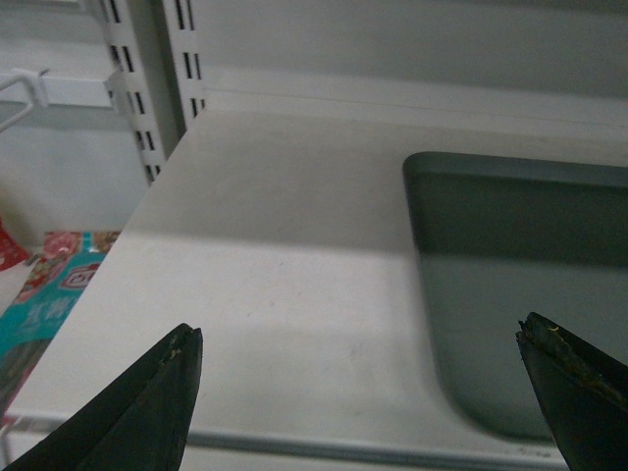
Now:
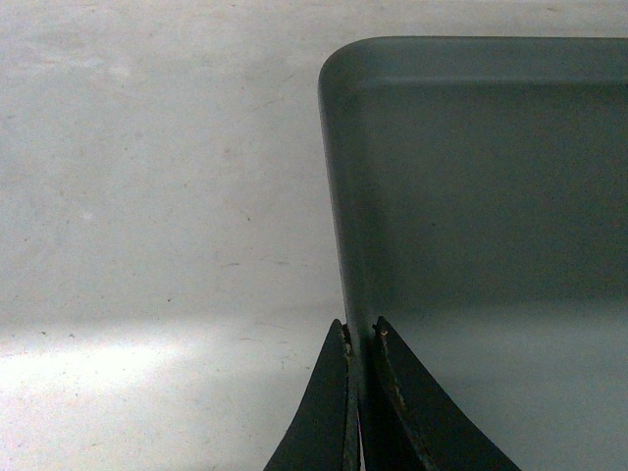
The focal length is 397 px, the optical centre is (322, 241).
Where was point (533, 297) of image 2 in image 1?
[513, 260]
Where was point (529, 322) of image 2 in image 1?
[510, 267]
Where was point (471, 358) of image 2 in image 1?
[485, 274]
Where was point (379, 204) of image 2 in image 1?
[450, 220]
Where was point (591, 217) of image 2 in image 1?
[547, 237]
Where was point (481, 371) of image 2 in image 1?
[488, 278]
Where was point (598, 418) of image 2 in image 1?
[532, 298]
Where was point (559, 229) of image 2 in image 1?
[530, 239]
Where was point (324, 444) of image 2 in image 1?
on the gripper
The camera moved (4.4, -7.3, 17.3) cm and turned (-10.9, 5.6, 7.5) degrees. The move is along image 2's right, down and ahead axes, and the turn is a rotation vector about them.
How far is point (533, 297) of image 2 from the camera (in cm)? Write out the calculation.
Match in image 1: (513, 260)
Lens distortion: small
Corrected for the turn = (513, 260) rotated by (10.9, -5.6, -7.5) degrees = (466, 163)
Disparity in y = 163 - 297 = -134 px
Pixels from centre = 163 - 241 = -78 px
Depth = (focal length × move down - pixels from centre × move ahead) / disparity = (397 × (-7.3) - (-78) × 17.3) / (-134) = (-2898.1 - (-1349.4)) / (-134) = -1548.7 / (-134) = 11.6 cm
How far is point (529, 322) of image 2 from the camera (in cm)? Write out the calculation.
Match in image 1: (510, 267)
Lens distortion: small
Corrected for the turn = (510, 267) rotated by (10.9, -5.6, -7.5) degrees = (463, 170)
Disparity in y = 170 - 322 = -152 px
Pixels from centre = 170 - 241 = -71 px
Depth = (focal length × move down - pixels from centre × move ahead) / disparity = (397 × (-7.3) - (-71) × 17.3) / (-152) = (-2898.1 - (-1228.3)) / (-152) = -1669.8 / (-152) = 11.0 cm
